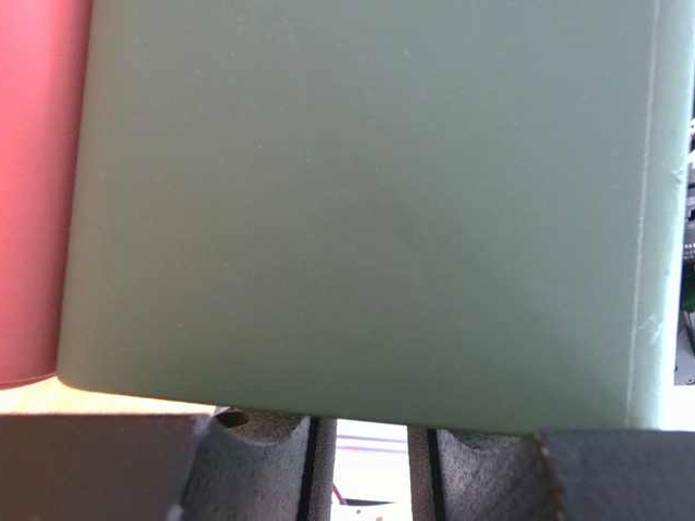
**Question:** How far away from the viewer does pixel (x=397, y=212) sit? I need it in centimetres.
**Answer:** about 5.2cm

**Question:** Could you check if pixel (x=597, y=178) is closer to the camera than 2cm?
**Answer:** no

**Question:** How far off is pixel (x=204, y=123) from whoever took this picture? I need it in centimetres.
**Answer:** about 5.5cm

**Question:** How far would I have to move to get from pixel (x=397, y=212) to pixel (x=98, y=210) in a straight line? I need it in centimetres.
**Answer:** about 3.5cm

**Question:** distance from pixel (x=293, y=398) to pixel (x=341, y=136)? I need it in centimetres.
**Answer:** about 3.0cm

**Question:** How far away does pixel (x=293, y=398) sit from the point where this was shot? I need it in centimetres.
**Answer:** about 5.4cm

